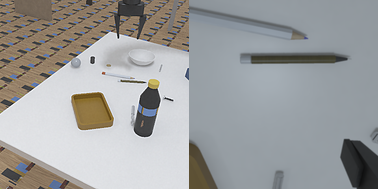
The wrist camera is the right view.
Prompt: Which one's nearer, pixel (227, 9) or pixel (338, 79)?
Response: Pixel (227, 9) is the nearer one.

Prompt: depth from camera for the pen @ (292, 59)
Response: Its depth is about 26.0 cm.

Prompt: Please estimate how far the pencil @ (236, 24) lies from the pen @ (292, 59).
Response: About 6.8 cm.

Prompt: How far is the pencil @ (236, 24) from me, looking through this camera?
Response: Around 23.7 cm.

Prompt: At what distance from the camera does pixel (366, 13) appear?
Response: Pixel (366, 13) sits about 25.7 cm away.

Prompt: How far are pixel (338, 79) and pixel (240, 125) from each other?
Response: Estimated: 12.8 cm.

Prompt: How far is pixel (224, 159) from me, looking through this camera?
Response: I'd estimate 31.8 cm.

